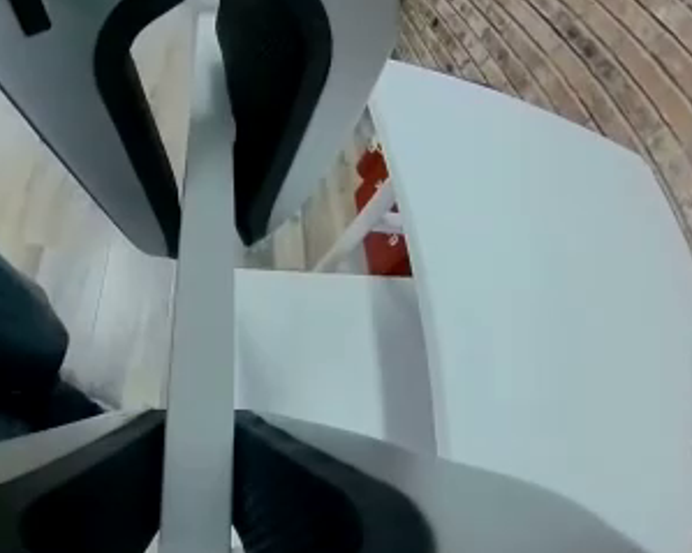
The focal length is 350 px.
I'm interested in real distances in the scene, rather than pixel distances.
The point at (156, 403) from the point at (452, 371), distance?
Approximately 77.8 cm
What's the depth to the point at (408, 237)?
Approximately 26.7 cm
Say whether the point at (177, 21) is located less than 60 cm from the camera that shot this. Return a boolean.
False
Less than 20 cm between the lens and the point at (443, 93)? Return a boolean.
False
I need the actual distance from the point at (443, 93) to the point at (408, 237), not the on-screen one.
Approximately 20.2 cm
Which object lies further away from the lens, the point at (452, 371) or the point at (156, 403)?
The point at (156, 403)
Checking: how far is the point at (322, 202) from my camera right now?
Approximately 120.8 cm
